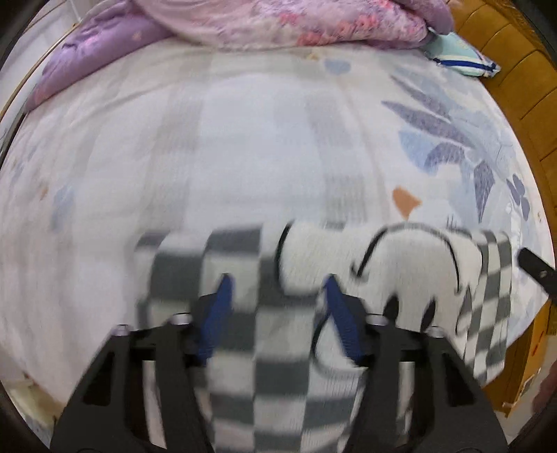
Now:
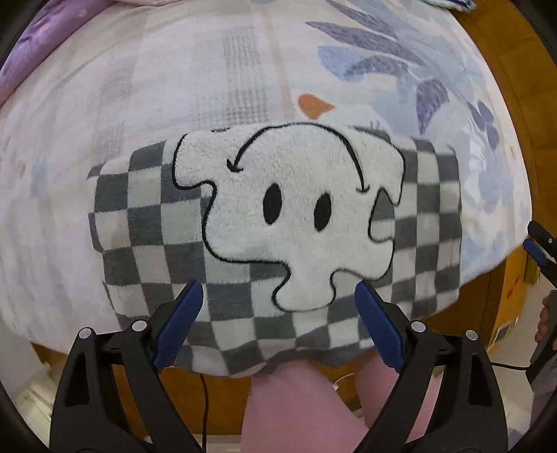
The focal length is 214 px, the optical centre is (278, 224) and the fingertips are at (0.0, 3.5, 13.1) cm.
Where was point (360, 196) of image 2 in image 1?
[456, 298]
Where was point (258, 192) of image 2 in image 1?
[379, 302]
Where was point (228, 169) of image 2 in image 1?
[349, 277]
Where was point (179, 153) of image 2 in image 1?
[285, 248]
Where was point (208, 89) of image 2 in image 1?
[298, 167]
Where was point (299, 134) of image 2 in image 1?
[415, 241]
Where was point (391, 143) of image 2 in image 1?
[472, 240]
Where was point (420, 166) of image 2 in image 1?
[489, 258]
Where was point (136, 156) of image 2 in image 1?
[218, 237]
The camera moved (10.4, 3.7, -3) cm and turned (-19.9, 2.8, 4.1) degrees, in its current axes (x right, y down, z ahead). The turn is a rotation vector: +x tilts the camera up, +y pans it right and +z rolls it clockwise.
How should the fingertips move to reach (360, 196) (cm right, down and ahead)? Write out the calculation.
Same point in image 1: (456, 298)
Lens distortion: too large to triangulate
Depth ≈ 22.9 cm
Right of the camera ≈ 9.3 cm
Down from the camera ≈ -3.2 cm
From the fingertips = (right, down, depth) − fingertips = (9.3, -3.2, 22.9) − (0.0, 3.5, 13.1) = (9.3, -6.7, 9.8) cm
Would closing now pinch that exact spot? no
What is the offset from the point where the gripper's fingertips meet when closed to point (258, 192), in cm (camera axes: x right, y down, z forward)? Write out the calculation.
Same point in image 1: (379, 302)
Lens distortion: too large to triangulate
Depth ≈ 21.4 cm
Right of the camera = (x − centre x) × depth / focal length = (258 − 278) × 21.4 / 214 = -2.0 cm
Down from the camera = (y − centre y) × depth / focal length = (192 − 224) × 21.4 / 214 = -3.2 cm
From the fingertips = (right, down, depth) − fingertips = (-2.0, -3.2, 21.4) − (0.0, 3.5, 13.1) = (-2.0, -6.7, 8.3) cm
Would closing now pinch that exact spot? no
